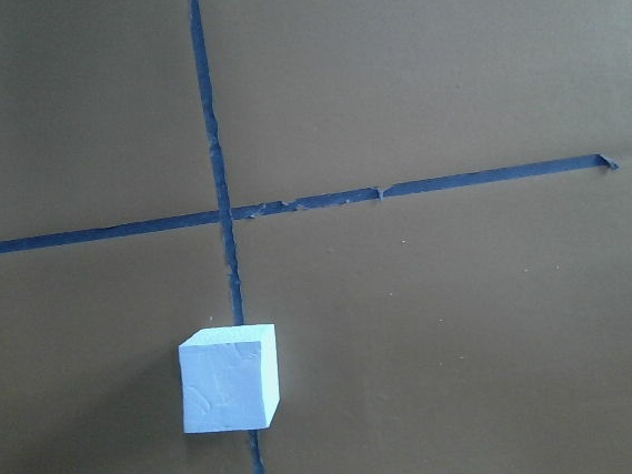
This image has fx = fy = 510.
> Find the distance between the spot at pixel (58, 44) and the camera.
418 millimeters
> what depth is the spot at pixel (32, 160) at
421 millimeters
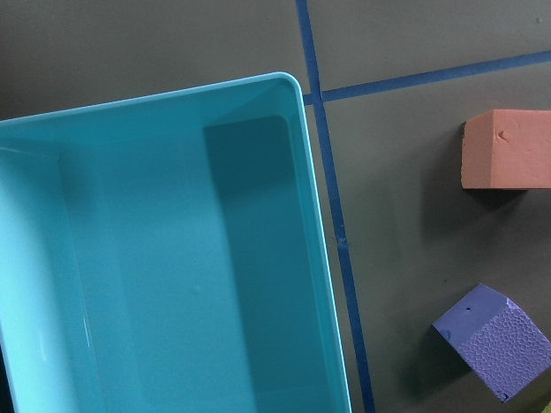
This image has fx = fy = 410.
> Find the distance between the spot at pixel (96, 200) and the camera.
387 millimeters
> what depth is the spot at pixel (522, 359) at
325 millimeters
